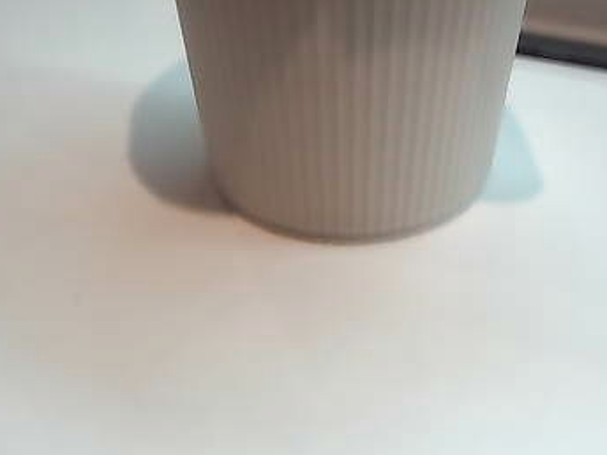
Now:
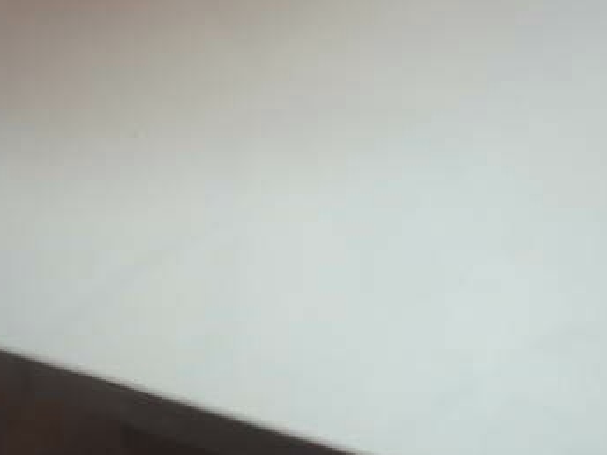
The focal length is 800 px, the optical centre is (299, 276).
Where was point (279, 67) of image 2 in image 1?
[333, 392]
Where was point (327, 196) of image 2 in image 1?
out of view
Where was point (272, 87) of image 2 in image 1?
[326, 411]
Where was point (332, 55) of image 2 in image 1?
[376, 390]
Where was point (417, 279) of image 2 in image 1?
out of view
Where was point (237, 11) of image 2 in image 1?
[303, 324]
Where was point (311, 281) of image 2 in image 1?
out of view
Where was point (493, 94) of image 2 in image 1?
out of view
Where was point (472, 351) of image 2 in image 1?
out of view
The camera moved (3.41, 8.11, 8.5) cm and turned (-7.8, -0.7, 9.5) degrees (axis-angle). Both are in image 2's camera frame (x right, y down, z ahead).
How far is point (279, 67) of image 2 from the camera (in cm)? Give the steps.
Match in image 1: (333, 392)
Lens distortion: small
Corrected for the turn = (333, 392) rotated by (7.8, 0.7, -9.5) degrees = (352, 275)
Shift in y = 275 - 67 = 208 px
Pixels from centre = 275 - 276 = -1 px
Depth = (focal length × move down - pixels from centre × move ahead) / shift = (800 × 8.11 - (-1) × 8.5) / 208 = (6488 - (-8.5)) / 208 = 6496.5 / 208 = 31.2 cm
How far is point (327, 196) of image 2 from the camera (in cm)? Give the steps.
Match in image 1: out of view, so can't triangulate
Depth ≈ 25.7 cm
